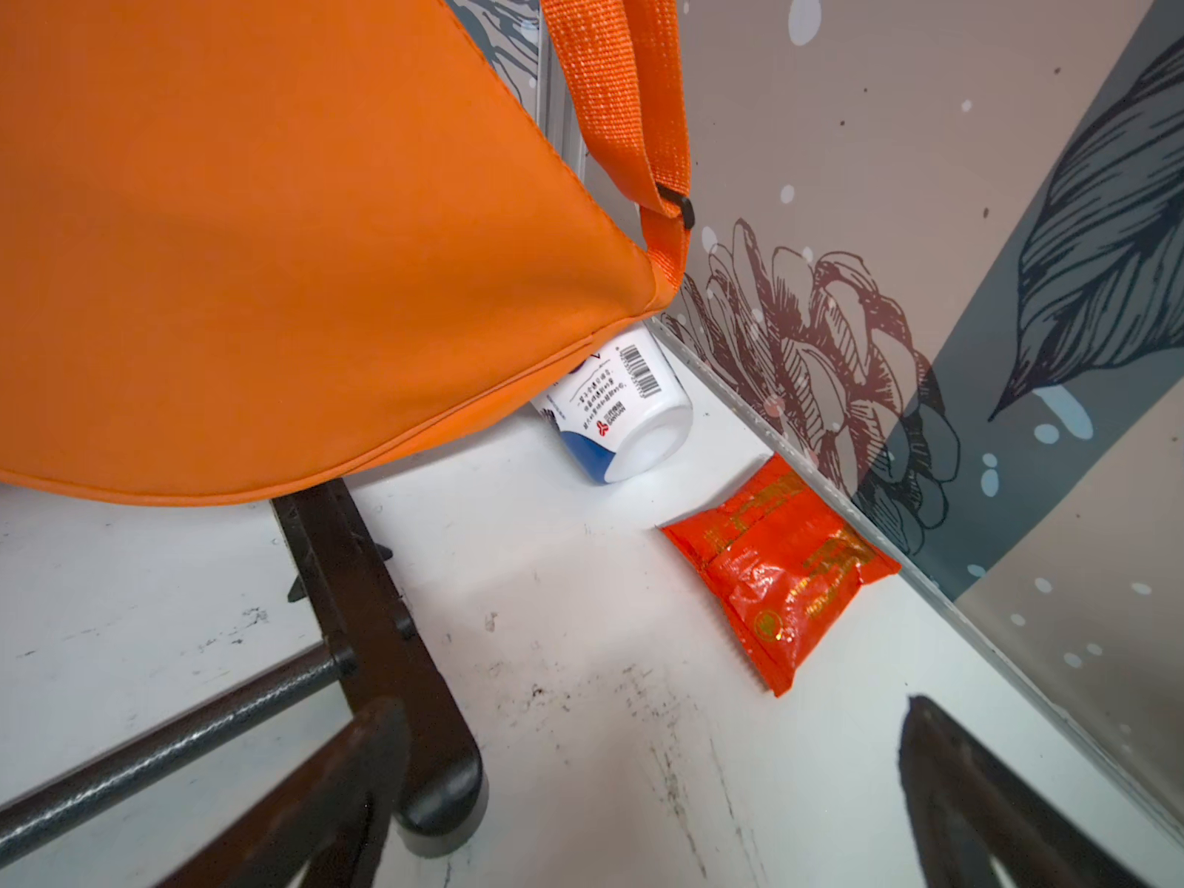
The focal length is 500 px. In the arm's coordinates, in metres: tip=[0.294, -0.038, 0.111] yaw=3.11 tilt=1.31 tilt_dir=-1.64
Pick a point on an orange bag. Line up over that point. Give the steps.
Orange bag: pixel (282, 254)
Spot straight below the gripper: (603, 853)
Gap right in the picture ≈ -0.103 m
Gap up in the picture ≈ 0.086 m
Picture right, in the arm's axes = (cos(yaw), sin(yaw)) = (cos(3.11), sin(3.11)) = (-1.000, 0.032)
Picture up, in the arm's axes = (-sin(yaw), cos(yaw)) = (-0.032, -1.000)
Move = gap right × picture right + gap up × picture up = -0.103 × (-1.000, 0.032) + 0.086 × (-0.032, -1.000) = (0.100, -0.089) m
Goal = tip + move = (0.294, -0.038) + (0.100, -0.089) = (0.394, -0.127) m
Length of the move = √(0.100² + (-0.089)²) = 0.134 m
Lined up before the move (within 0.02 m)? 0.134 ≥ 0.02, so no
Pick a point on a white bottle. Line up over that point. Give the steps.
White bottle: pixel (618, 408)
Spot straight below the gripper: (603, 853)
Gap right in the picture ≈ -0.010 m, after correcting for the viewing angle (in raw pixels, the point is right of the landing spot)
Gap up in the picture ≈ 0.148 m
Picture right, in the arm's axes = (cos(yaw), sin(yaw)) = (cos(3.11), sin(3.11)) = (-1.000, 0.032)
Picture up, in the arm's axes = (-sin(yaw), cos(yaw)) = (-0.032, -1.000)
Move = gap right × picture right + gap up × picture up = -0.010 × (-1.000, 0.032) + 0.148 × (-0.032, -1.000) = (0.005, -0.148) m
Goal = tip + move = (0.294, -0.038) + (0.005, -0.148) = (0.299, -0.186) m
Length of the move = √(0.005² + (-0.148)²) = 0.148 m
Lined up before the move (within 0.02 m)? 0.148 ≥ 0.02, so no
